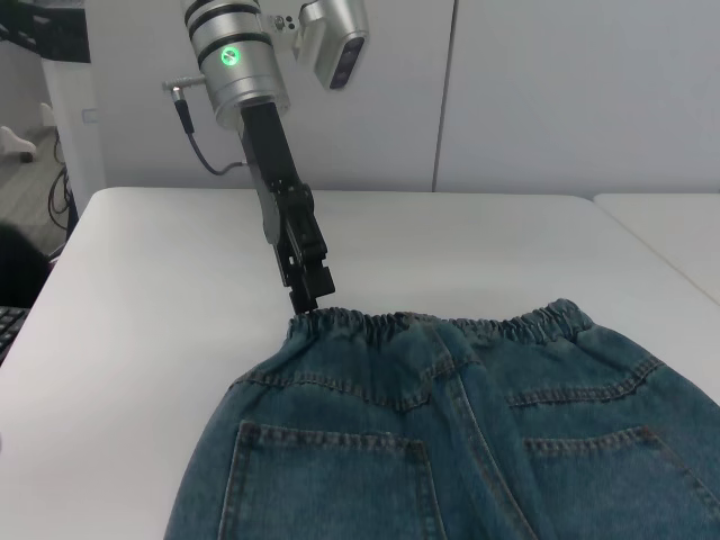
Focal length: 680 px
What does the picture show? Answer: A robot arm with a slim black gripper at the gathered waistband of blue denim clothing on a white tabletop.
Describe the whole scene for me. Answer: A silver robot arm with a black gripper reaches down to the elastic waistband of a denim garment lying on a white table. Pale panels stand behind the table. At the left edge there's a glimpse of floor with some dark cables.
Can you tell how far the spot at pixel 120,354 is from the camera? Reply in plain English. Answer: Approximately 475 mm.
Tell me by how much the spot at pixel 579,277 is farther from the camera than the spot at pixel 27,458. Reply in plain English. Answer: Something like 249 mm.
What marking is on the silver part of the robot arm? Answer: A glowing green circle with a symbol inside
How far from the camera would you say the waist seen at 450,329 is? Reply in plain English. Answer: The waist seen at 450,329 sits about 466 mm away.
